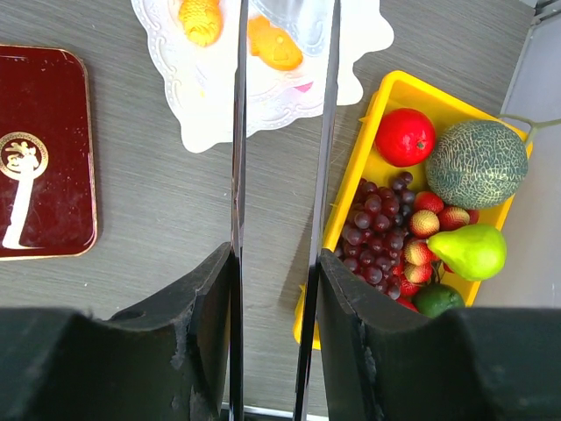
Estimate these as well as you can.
Do I correct left or right to get aligned with the dark red tray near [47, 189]?
Left
how far forward along the tool axis is the orange sweet near [273, 44] relative to the finger tips
23.0 centimeters
Along the approach direction, how far must the gripper still advance to reach the dark red tray?
19.9 centimeters
